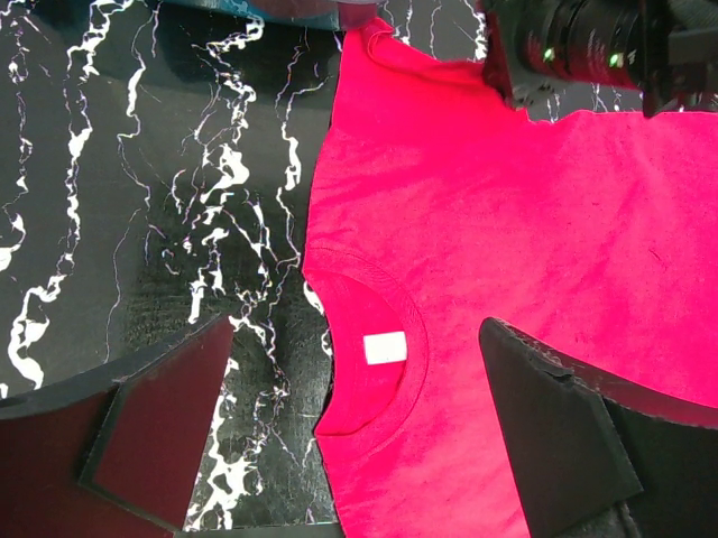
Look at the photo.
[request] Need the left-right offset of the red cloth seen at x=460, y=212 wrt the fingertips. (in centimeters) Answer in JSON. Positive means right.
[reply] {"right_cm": 9.7}
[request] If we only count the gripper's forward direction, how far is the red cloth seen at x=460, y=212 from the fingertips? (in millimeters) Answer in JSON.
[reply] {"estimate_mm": 237}
